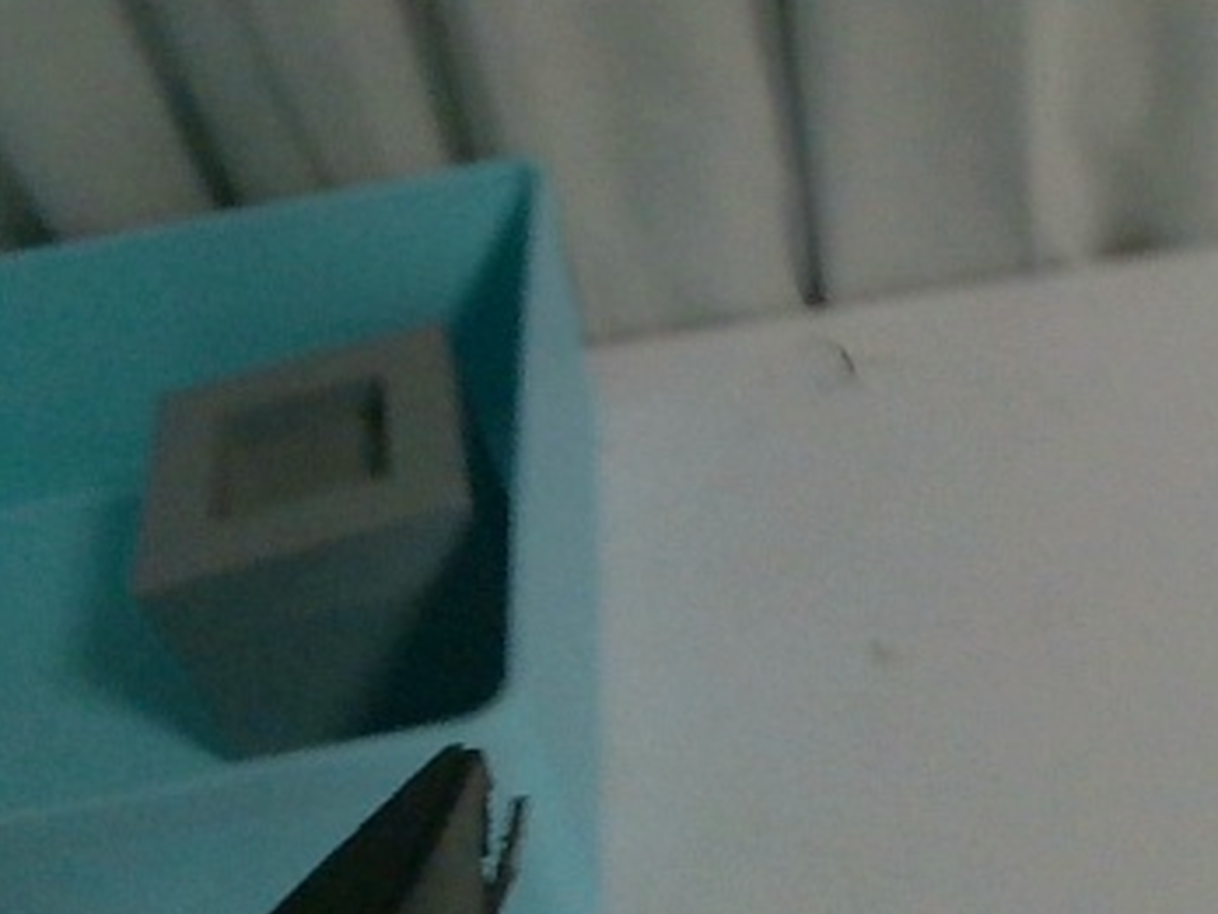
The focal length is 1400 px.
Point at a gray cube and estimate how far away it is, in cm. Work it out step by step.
Pixel: (306, 516)
Edge pixels: (136, 582), (472, 514)
Apparent size = sqrt((472 - 136)^2 + (582 - 514)^2) = 343 px
Real size ≈ 8.9 cm
Depth = focal length * real size / apparent size = 1400 * 8.9 / 343 = 36.3 cm
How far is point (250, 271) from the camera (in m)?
0.478
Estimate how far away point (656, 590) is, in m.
0.455
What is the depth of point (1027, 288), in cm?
54.9
